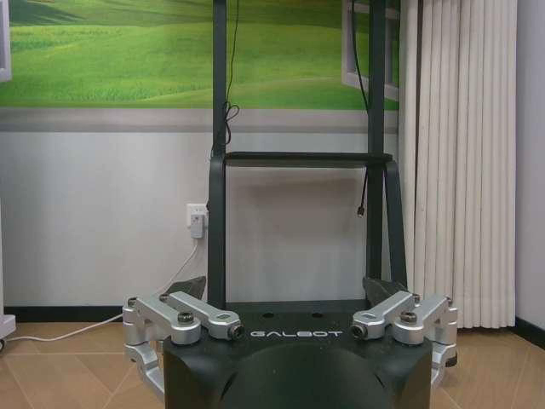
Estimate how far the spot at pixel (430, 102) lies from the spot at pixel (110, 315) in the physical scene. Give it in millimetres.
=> 1325 mm
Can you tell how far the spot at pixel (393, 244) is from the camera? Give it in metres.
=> 0.954 m
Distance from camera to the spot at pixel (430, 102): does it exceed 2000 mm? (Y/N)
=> N
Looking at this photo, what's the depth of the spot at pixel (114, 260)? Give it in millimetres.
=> 1199 mm
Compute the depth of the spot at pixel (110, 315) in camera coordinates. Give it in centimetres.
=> 119.5 cm
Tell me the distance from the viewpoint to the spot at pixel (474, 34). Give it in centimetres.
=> 106.4 cm
